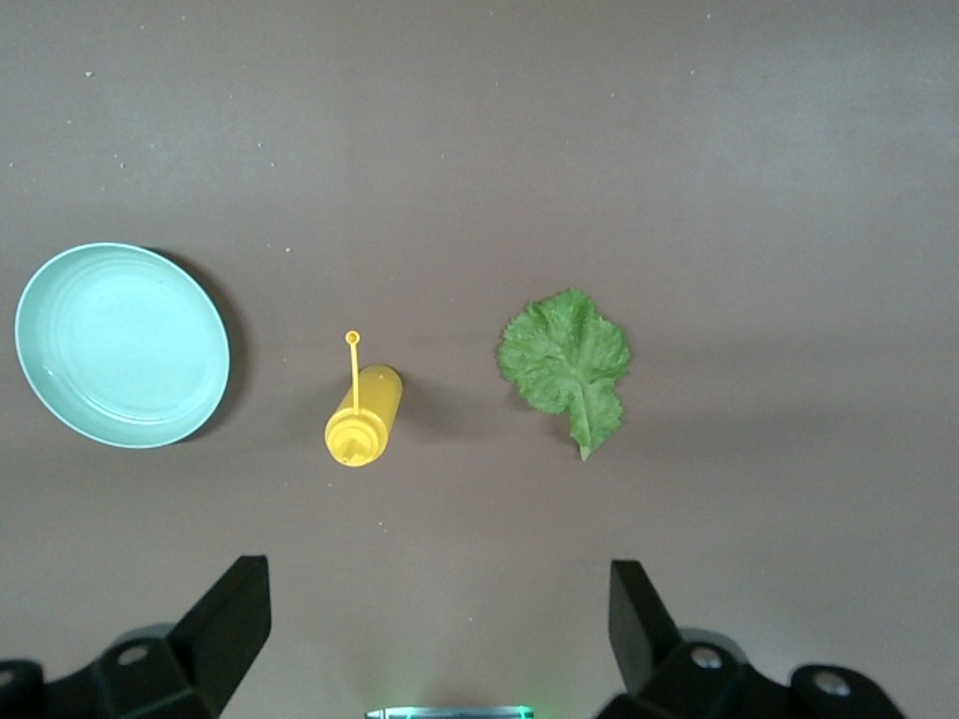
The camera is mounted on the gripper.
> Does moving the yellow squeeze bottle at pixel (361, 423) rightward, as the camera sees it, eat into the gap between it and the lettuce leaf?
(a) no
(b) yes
b
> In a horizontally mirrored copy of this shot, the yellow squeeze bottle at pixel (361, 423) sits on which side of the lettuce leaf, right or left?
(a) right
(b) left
a
